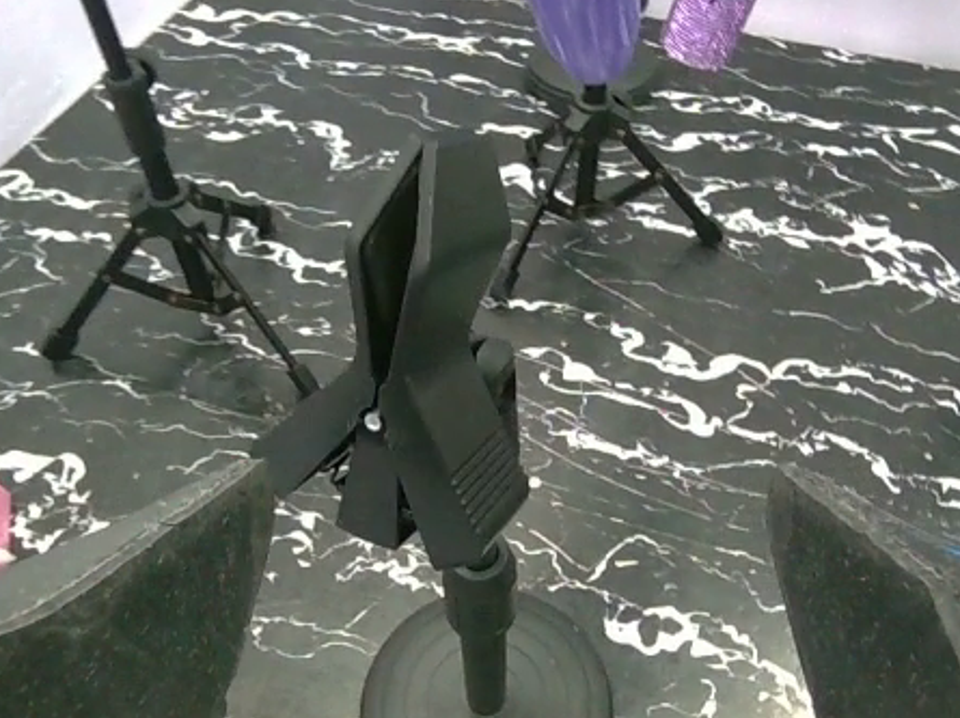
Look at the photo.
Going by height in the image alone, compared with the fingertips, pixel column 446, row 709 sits lower.
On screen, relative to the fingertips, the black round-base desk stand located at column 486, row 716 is lower.
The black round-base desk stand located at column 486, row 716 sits 0.240m from the gripper's fingertips.
